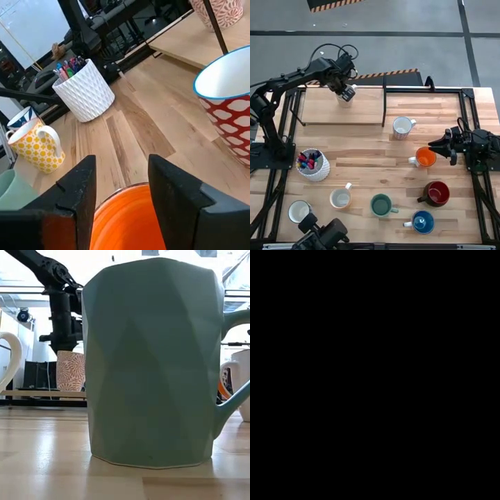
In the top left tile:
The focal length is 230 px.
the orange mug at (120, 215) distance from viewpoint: 177 mm
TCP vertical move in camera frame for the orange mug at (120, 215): down
